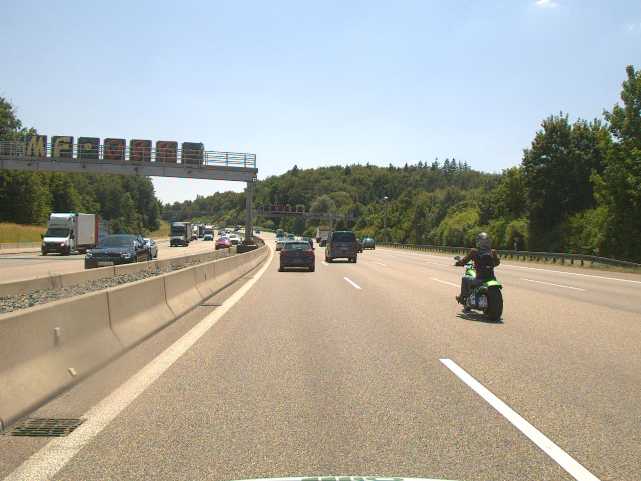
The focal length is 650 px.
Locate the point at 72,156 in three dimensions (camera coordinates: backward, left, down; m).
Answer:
(-47.63, 18.30, -5.87)

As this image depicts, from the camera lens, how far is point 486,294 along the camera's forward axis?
40.1 ft

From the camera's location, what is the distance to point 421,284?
22.1 meters

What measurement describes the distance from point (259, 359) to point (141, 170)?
1621 inches

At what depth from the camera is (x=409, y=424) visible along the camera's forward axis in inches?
211

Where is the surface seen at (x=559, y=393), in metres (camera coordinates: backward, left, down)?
(-6.52, -2.40, 1.47)

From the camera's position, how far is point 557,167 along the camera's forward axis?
57.8 m

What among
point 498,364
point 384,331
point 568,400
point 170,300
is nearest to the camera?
point 568,400

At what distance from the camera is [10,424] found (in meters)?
5.12

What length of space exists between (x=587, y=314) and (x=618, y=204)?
36.9 m

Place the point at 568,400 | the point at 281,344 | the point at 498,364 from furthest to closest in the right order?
the point at 281,344
the point at 498,364
the point at 568,400

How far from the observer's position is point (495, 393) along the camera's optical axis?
21.4 ft

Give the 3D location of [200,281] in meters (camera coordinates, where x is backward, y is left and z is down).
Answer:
(-16.11, 2.99, 0.98)

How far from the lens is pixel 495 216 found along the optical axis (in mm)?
76621

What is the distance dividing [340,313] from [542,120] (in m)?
52.5

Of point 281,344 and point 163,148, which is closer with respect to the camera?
point 281,344

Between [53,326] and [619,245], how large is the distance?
151 ft

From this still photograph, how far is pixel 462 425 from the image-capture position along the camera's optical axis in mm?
5332

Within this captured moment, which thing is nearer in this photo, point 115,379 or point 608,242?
point 115,379

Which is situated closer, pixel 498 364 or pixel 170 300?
pixel 498 364

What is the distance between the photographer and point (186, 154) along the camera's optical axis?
155 ft

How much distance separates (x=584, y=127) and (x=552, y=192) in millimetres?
6662

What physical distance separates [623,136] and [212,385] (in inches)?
1865
